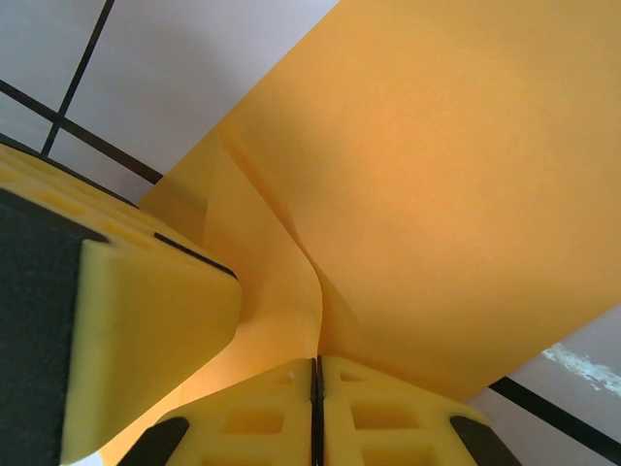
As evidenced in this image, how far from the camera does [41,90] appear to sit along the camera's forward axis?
5.52 inches

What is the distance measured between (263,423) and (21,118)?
0.146 meters

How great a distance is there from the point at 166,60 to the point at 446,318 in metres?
0.112

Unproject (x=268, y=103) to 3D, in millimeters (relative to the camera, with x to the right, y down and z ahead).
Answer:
(-12, -37, 106)

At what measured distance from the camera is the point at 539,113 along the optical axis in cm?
8.3

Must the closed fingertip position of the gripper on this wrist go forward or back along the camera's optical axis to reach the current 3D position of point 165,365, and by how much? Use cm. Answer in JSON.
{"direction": "back", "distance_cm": 2.3}

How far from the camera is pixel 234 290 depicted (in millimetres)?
87

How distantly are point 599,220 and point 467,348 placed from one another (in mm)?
37

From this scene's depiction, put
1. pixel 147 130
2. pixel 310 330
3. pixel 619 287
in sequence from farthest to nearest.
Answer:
pixel 147 130
pixel 310 330
pixel 619 287

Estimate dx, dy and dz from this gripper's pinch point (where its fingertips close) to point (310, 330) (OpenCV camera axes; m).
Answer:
(-0.002, -0.011, 0.003)

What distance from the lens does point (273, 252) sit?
0.334 ft

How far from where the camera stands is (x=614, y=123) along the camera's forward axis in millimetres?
78

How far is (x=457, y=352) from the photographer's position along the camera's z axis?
0.277 ft

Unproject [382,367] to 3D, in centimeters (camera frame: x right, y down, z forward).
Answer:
(1.7, 3.1, 9.0)

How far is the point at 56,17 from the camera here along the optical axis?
140mm

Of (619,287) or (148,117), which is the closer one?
(619,287)

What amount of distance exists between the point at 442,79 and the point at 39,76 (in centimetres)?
14.4

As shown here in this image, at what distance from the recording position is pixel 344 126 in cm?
9.8

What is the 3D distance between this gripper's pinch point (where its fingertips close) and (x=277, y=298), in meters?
0.022

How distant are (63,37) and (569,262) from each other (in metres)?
0.174

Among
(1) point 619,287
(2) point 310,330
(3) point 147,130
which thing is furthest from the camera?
(3) point 147,130

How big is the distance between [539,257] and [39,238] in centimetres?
9.0

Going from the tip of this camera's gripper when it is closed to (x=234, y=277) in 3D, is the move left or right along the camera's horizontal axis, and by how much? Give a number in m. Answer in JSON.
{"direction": "left", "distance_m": 0.021}

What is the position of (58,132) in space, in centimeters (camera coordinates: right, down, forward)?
(-9.0, -3.7, 13.5)

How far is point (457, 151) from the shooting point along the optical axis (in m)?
0.088

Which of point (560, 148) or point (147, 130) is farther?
point (147, 130)
